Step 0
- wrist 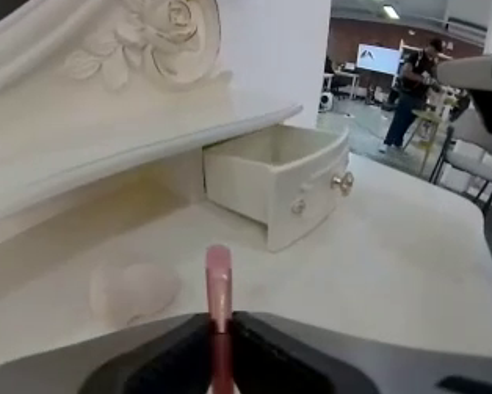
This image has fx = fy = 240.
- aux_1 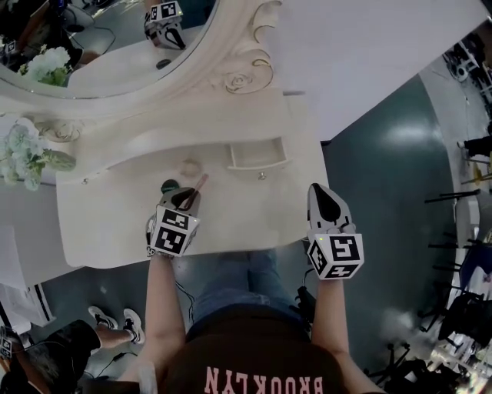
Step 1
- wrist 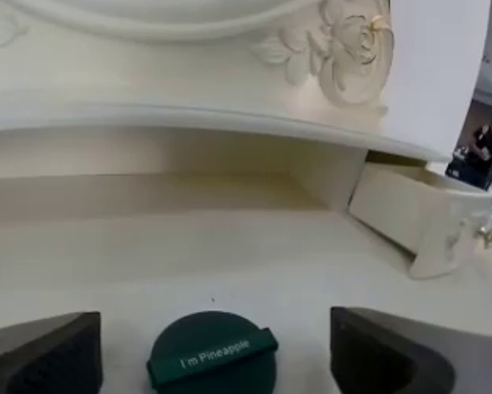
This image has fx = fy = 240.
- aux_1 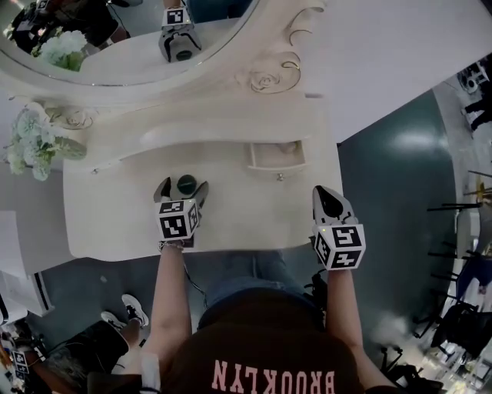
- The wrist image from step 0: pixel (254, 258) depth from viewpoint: 0.193 m
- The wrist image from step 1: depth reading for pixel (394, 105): 0.348 m
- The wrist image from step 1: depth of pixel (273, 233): 0.192 m
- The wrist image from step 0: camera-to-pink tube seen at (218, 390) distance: 0.092 m
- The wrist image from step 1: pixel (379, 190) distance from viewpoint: 0.213 m
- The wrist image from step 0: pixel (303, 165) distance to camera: 0.181 m
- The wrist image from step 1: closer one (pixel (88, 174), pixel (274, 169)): pixel (88, 174)
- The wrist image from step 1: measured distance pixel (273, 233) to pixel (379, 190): 0.113 m
